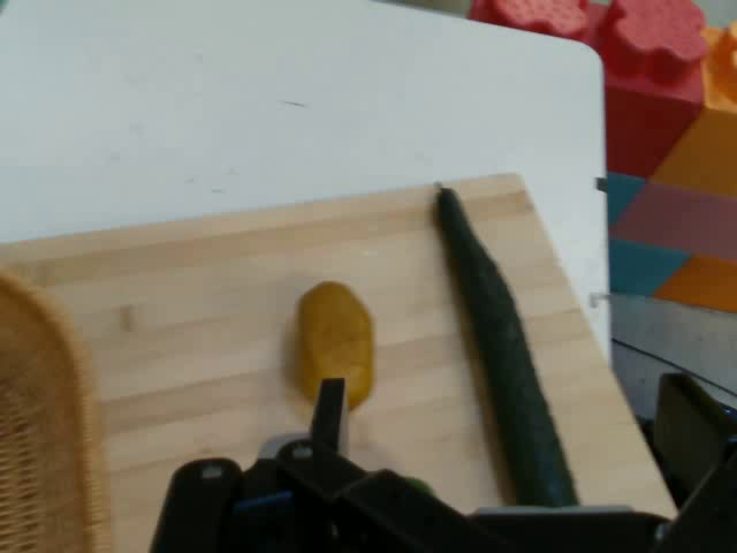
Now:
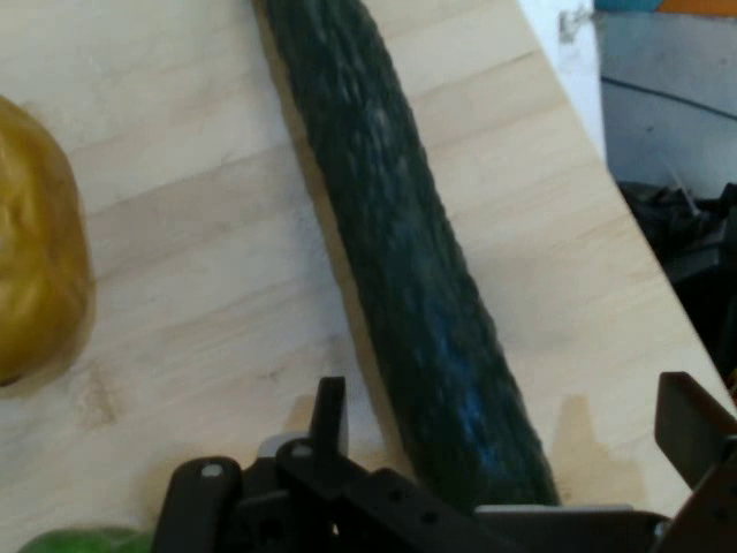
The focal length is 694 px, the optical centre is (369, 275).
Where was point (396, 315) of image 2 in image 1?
[514, 412]
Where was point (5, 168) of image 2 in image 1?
[365, 322]
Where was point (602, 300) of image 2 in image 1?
[607, 432]
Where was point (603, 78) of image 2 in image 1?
[609, 337]
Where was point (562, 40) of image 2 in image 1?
[591, 306]
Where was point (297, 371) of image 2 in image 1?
[457, 439]
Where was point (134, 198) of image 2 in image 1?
[385, 346]
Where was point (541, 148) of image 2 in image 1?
[579, 355]
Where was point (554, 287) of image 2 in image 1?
[583, 422]
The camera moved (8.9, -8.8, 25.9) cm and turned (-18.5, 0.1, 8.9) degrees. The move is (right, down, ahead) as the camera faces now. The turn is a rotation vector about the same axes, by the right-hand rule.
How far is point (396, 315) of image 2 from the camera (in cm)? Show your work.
Match in image 1: (514, 412)
Lens distortion: small
Without the rotation = (514, 412) rotated by (18.5, -0.1, -8.9) degrees = (514, 163)
Parallax in y = 163 - 315 = -152 px
Pixels from centre = 163 - 275 = -112 px
Depth = (focal length * move down - pixels from centre * move ahead) / parallax = (694 * (-8.8) - (-112) * 25.9) / (-152) = (-6107.2 - (-2900.8)) / (-152) = -3206.4 / (-152) = 21.1 cm
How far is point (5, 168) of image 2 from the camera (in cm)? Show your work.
Match in image 1: (365, 322)
Lens distortion: small
Without the rotation = (365, 322) rotated by (18.5, -0.1, -8.9) degrees = (353, 95)
Parallax in x = 353 - 5 = 348 px
Pixels from centre = 353 - 369 = -16 px
Depth = (focal length * move right - pixels from centre * move ahead) / parallax = (694 * 8.9 - (-16) * 25.9) / 348 = (6176.6 - (-414.4)) / 348 = 6591 / 348 = 18.9 cm
